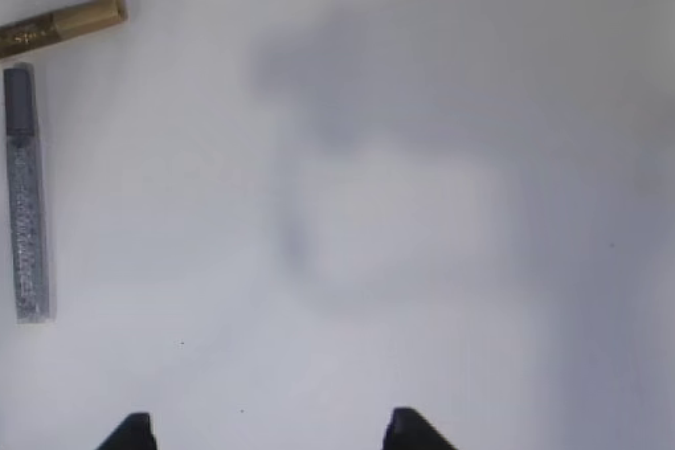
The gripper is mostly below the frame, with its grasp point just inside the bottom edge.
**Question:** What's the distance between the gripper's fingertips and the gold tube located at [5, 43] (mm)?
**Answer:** 289 millimeters

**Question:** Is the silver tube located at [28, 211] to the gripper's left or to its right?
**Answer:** left

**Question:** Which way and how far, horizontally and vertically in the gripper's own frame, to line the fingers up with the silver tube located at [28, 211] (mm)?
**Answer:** left 119 millimeters; down 29 millimeters

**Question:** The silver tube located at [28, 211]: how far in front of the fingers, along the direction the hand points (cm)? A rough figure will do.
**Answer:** 23 centimeters

